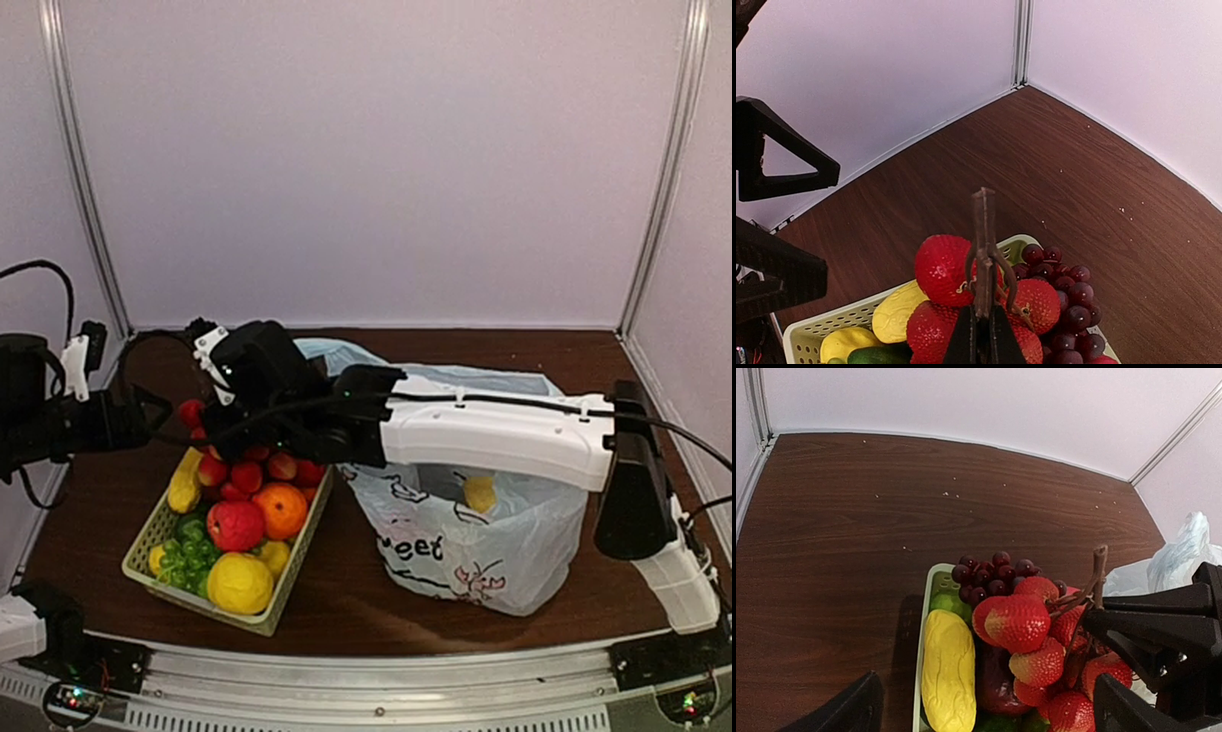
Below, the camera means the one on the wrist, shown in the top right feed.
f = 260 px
Estimate the camera's range to the basket @ (804, 334).
A: 2.7 cm
B: 5.2 cm
C: 10.1 cm
D: 19.7 cm
D
How far back from the lens is pixel (988, 12)?
A: 47.6 cm
B: 31.5 cm
A
Pixel (977, 330): more than 20 cm from the lens or not?
A: No
B: Yes
A
Work out whether pixel (1035, 36) or pixel (1124, 212) is the more distant one.
A: pixel (1124, 212)
B: pixel (1035, 36)
B
Depth estimate for pixel (969, 99), please.
A: 105.6 cm
B: 59.9 cm
B
